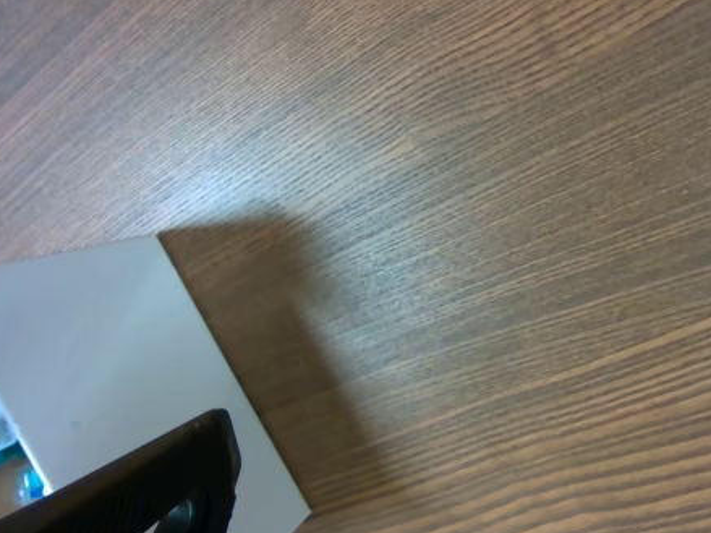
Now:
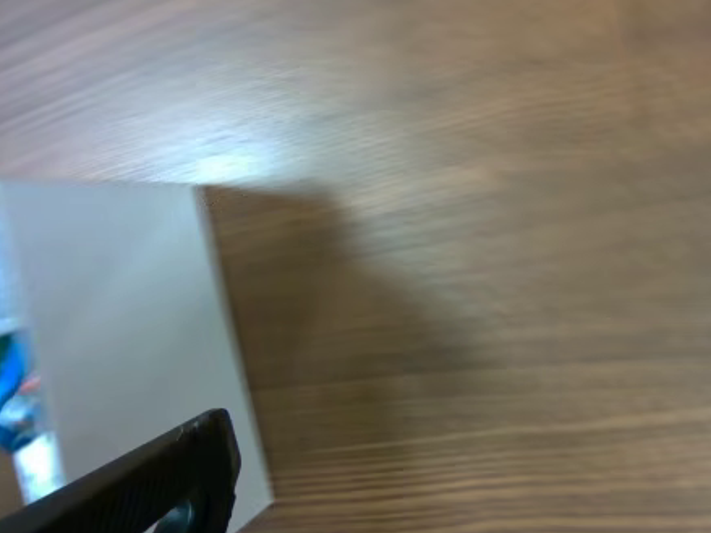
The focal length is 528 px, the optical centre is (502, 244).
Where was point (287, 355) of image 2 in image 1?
[284, 372]
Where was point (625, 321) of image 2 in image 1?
[588, 257]
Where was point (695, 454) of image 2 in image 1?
[692, 373]
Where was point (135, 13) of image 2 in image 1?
[57, 83]
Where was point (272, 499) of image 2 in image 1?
[310, 510]
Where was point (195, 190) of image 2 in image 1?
[160, 237]
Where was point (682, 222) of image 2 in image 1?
[617, 140]
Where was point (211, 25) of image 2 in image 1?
[126, 74]
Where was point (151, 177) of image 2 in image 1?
[118, 235]
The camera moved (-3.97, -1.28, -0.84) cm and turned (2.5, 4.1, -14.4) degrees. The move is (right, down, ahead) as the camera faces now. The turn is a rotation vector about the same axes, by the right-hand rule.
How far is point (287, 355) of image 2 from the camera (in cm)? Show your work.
Match in image 1: (284, 372)
Lens distortion: small
With the camera's turn undone = (284, 372) rotated by (-2.5, -4.1, 14.4) degrees = (207, 335)
Parallax in x = 207 - 287 = -80 px
Pixels from centre = 207 - 502 = -295 px
Depth = (focal length × move right - pixels from centre × move ahead) / parallax = (528 × (-3.97) - (-295) × (-0.84)) / (-80) = (-2096.16 - 247.8) / (-80) = -2343.96 / (-80) = 29.3 cm
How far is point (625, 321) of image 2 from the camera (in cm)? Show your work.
Match in image 1: (588, 257)
Lens distortion: small
With the camera's turn undone = (588, 257) rotated by (-2.5, -4.1, 14.4) degrees = (541, 296)
Parallax in x = 541 - 625 = -84 px
Pixels from centre = 541 - 502 = 39 px
Depth = (focal length × move right - pixels from centre × move ahead) / parallax = (528 × (-3.97) - 39 × (-0.84)) / (-84) = (-2096.16 - (-32.76)) / (-84) = -2063.4 / (-84) = 24.6 cm
